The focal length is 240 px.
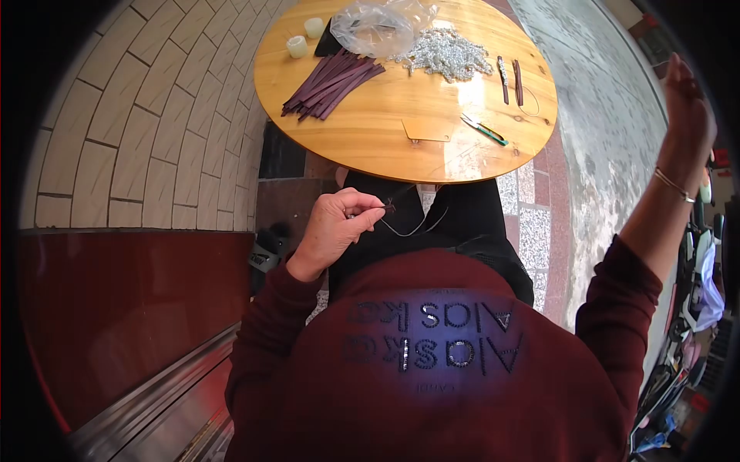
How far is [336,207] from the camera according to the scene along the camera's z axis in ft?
0.854

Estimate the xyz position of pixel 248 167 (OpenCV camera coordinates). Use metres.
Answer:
(-0.525, -0.346, 0.787)

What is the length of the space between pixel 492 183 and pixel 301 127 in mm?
424

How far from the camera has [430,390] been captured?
170 mm

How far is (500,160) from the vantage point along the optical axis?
1.265 feet

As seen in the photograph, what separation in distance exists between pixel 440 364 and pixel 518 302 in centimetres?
10.3

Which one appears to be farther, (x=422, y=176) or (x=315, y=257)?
(x=422, y=176)

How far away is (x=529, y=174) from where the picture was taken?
90.7 cm

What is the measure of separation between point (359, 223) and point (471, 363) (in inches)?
7.51

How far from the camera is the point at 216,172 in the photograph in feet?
1.900

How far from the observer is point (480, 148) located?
0.384 meters

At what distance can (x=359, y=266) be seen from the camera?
35.9 centimetres

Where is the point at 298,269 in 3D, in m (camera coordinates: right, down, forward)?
(-0.094, 0.017, 0.259)

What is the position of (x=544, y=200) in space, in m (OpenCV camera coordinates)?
(0.795, -0.261, 0.922)

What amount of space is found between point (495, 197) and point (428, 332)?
39.8cm

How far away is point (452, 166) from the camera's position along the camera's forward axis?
1.257ft

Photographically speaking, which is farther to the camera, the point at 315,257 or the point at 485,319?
the point at 315,257

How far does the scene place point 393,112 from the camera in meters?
0.376

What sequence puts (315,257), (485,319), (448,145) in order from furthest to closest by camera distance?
(448,145)
(315,257)
(485,319)

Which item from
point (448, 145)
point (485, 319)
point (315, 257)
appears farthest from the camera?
point (448, 145)

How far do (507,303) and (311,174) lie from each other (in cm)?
86.7

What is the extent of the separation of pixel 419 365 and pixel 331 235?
0.162m

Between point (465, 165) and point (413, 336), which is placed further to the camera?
point (465, 165)
